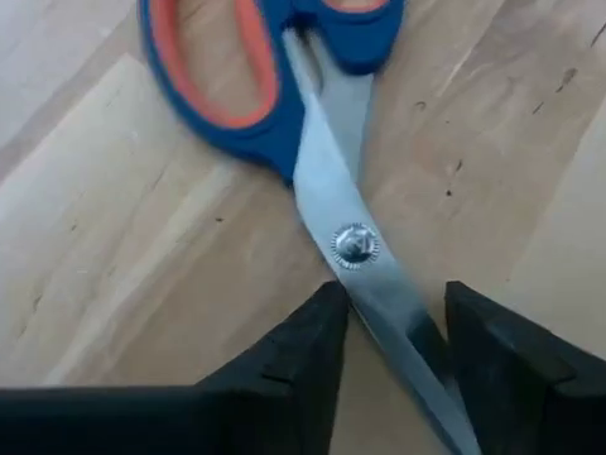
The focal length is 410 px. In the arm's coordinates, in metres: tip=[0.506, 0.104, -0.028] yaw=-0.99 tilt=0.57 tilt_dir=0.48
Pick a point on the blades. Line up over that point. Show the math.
Blades: pixel (380, 297)
Where the gripper would land: (390, 298)
Gap right in the image ≈ -0.004 m
Gap up in the image ≈ 0.000 m
Image right, in the arm's axes = (cos(yaw), sin(yaw)) = (cos(-0.99), sin(-0.99)) = (0.549, -0.836)
Image up, in the arm's axes = (-sin(yaw), cos(yaw)) = (0.836, 0.549)
Move = gap right × image right + gap up × image up = -0.004 × (0.549, -0.836) + 0.000 × (0.836, 0.549) = (-0.002, 0.003) m
New position = tip + move = (0.506, 0.104) + (-0.002, 0.003) = (0.504, 0.107) m
Distance to move = √((-0.002)² + 0.003²) = 0.004 m
Already lined up (within 0.02 m)? 0.004 < 0.02, so yes
